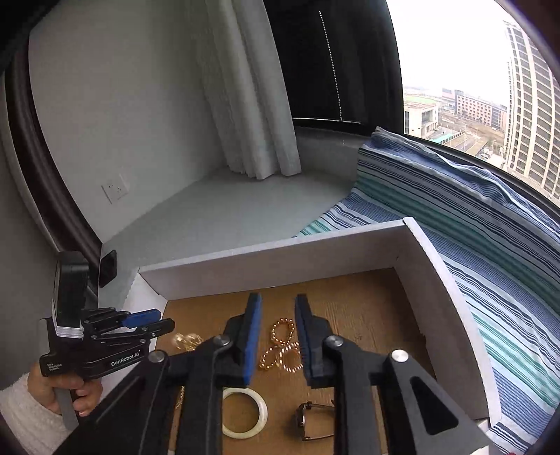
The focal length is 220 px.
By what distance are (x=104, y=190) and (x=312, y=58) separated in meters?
0.861

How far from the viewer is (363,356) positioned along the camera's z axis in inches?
2.71

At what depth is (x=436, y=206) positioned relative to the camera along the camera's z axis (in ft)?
1.150

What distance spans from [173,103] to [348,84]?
606 millimetres

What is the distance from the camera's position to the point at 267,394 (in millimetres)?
229

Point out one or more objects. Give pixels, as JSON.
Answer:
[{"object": "white bangle", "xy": [244, 413]}, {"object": "striped cloth", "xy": [490, 245]}]

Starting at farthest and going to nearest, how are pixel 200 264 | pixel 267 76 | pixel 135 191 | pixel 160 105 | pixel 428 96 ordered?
1. pixel 135 191
2. pixel 160 105
3. pixel 267 76
4. pixel 428 96
5. pixel 200 264

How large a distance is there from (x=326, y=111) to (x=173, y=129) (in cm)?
55.7

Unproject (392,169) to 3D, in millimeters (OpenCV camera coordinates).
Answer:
(254, -159, 408)

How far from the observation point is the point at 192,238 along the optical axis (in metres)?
0.523

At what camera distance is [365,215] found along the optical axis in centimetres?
44.3

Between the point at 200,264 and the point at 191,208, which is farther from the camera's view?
the point at 191,208

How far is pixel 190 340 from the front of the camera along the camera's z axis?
0.307 m

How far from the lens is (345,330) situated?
27.5 centimetres

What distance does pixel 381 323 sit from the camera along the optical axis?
10.48 inches

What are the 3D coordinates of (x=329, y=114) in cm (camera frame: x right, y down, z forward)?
(17.1, -42.0, 60.5)

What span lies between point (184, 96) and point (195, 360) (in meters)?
0.864

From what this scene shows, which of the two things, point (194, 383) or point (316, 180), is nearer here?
point (194, 383)
